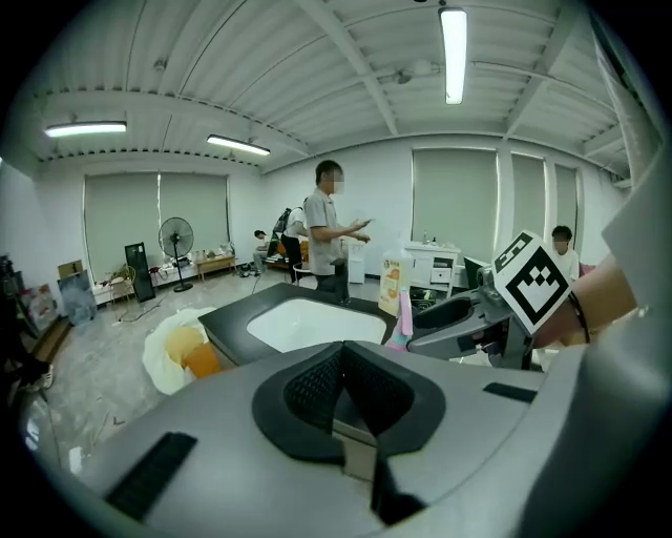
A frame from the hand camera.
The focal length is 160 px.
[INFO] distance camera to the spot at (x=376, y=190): 294 cm.
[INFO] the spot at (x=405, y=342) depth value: 17 cm.
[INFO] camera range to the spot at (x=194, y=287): 263 cm.
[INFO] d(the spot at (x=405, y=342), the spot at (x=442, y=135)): 366 cm.
